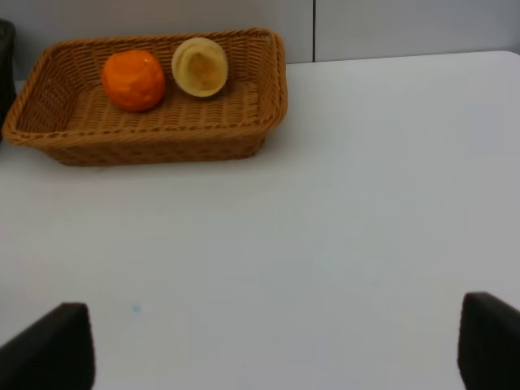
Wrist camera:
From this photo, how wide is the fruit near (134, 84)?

That'd be about 2.7 in.

